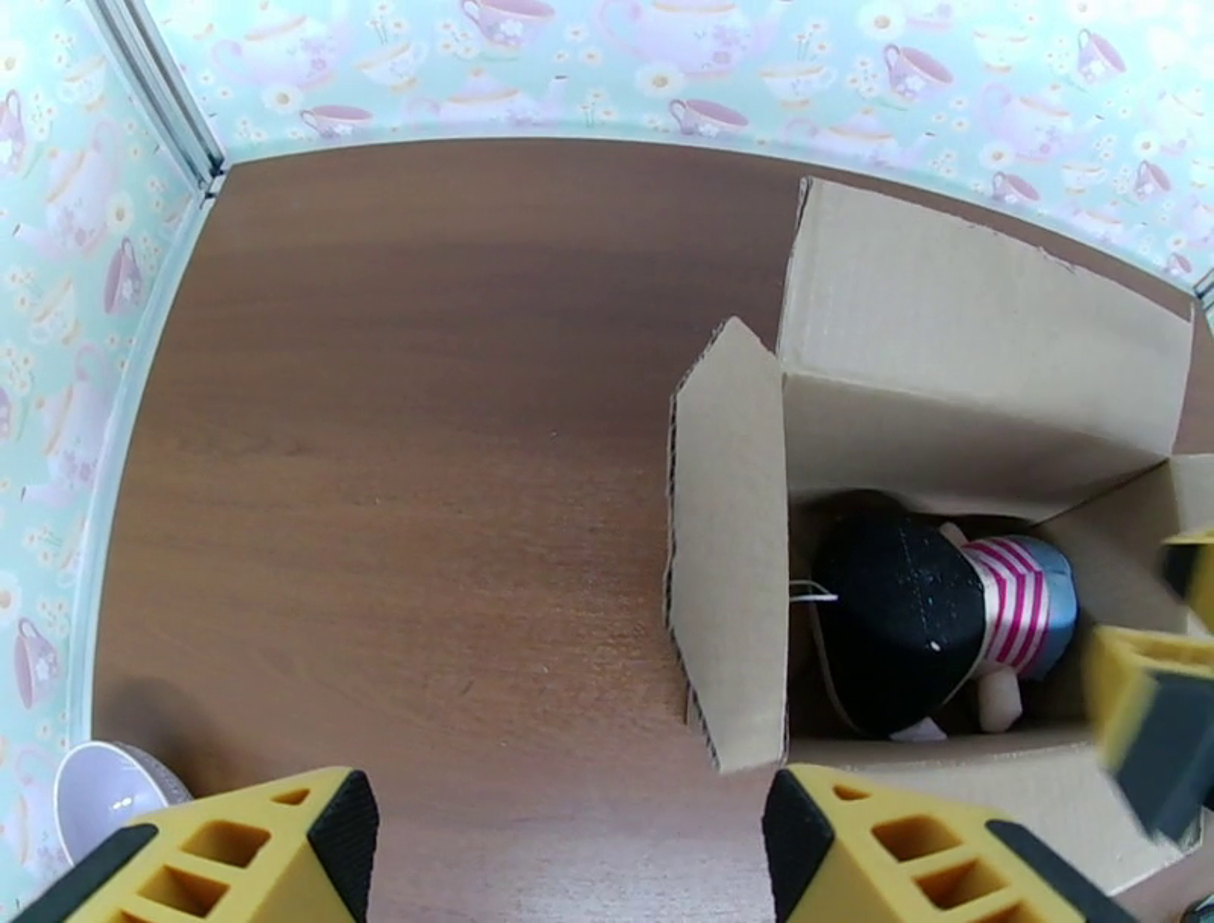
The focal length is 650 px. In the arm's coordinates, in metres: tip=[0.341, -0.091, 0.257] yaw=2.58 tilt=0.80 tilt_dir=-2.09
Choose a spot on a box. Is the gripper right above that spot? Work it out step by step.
Box: at (971, 349)
Going straight down, the gripper lands at: (598, 715)
Gap right in the image ≈ 0.143 m
Gap up in the image ≈ 0.124 m
Image right, in the arm's axes = (cos(yaw), sin(yaw)) = (cos(2.58), sin(2.58)) = (-0.846, 0.533)
Image up, in the arm's axes = (-sin(yaw), cos(yaw)) = (-0.533, -0.846)
Move = gap right × image right + gap up × image up = 0.143 × (-0.846, 0.533) + 0.124 × (-0.533, -0.846) = (-0.187, -0.029) m
Target = tip + move = (0.341, -0.091) + (-0.187, -0.029) = (0.154, -0.120) m
Distance to move = √((-0.187)² + (-0.029)²) = 0.189 m
Lined up (within 0.02 m)? 0.189 ≥ 0.02, so no
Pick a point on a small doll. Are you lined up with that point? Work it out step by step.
Small doll: at (911, 623)
Going straight down, the gripper lands at: (598, 715)
Gap right in the image ≈ 0.137 m
Gap up in the image ≈ 0.033 m
Image right, in the arm's axes = (cos(yaw), sin(yaw)) = (cos(2.58), sin(2.58)) = (-0.846, 0.533)
Image up, in the arm's axes = (-sin(yaw), cos(yaw)) = (-0.533, -0.846)
Move = gap right × image right + gap up × image up = 0.137 × (-0.846, 0.533) + 0.033 × (-0.533, -0.846) = (-0.133, 0.045) m
Target = tip + move = (0.341, -0.091) + (-0.133, 0.045) = (0.208, -0.046) m
Distance to move = √((-0.133)² + 0.045²) = 0.140 m
Lined up (within 0.02 m)? 0.140 ≥ 0.02, so no
